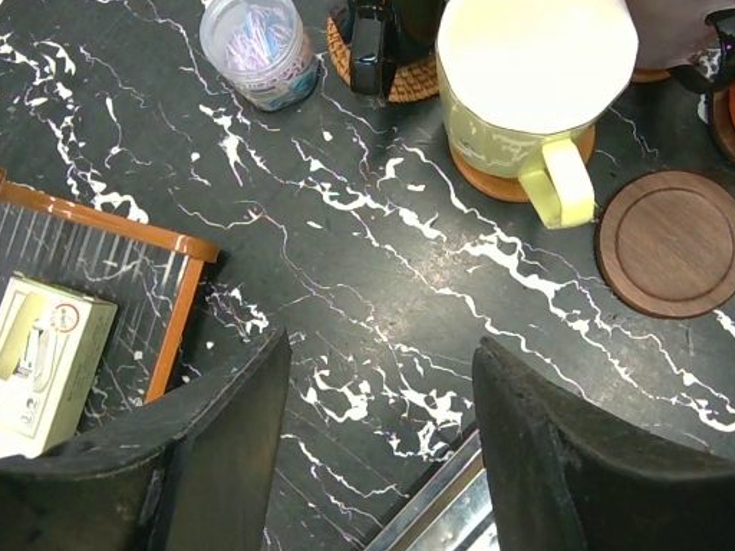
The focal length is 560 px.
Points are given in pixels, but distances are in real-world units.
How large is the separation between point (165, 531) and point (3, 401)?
1.063ft

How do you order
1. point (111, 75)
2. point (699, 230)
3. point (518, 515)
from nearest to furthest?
point (518, 515) → point (699, 230) → point (111, 75)

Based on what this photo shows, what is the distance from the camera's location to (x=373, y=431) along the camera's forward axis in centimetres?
34.6

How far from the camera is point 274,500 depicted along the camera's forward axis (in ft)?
1.146

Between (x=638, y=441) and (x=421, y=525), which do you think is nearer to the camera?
(x=638, y=441)

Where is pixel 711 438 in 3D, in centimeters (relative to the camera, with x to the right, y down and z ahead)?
(20.1, 9.5, 32.0)

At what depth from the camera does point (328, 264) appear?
1.183 feet

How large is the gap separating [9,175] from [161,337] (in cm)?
16.2

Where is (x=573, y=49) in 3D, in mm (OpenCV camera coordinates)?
(89, -97, 239)

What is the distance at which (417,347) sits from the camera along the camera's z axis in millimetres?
348

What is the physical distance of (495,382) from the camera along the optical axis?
11.5 centimetres

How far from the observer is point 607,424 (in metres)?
0.086

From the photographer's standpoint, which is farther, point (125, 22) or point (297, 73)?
point (125, 22)

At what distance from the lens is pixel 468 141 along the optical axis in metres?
0.283

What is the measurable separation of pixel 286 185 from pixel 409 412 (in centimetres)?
16.5

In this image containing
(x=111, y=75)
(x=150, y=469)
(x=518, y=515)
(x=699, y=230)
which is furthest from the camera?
(x=111, y=75)

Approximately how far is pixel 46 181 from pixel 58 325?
0.390ft

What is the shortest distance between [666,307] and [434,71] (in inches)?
8.00

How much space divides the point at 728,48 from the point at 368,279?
226 mm

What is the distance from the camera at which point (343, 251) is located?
0.360m

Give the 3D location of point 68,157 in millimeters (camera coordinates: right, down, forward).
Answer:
(-207, -82, 392)

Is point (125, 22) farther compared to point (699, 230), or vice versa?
point (125, 22)

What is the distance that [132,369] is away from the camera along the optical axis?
0.369 metres
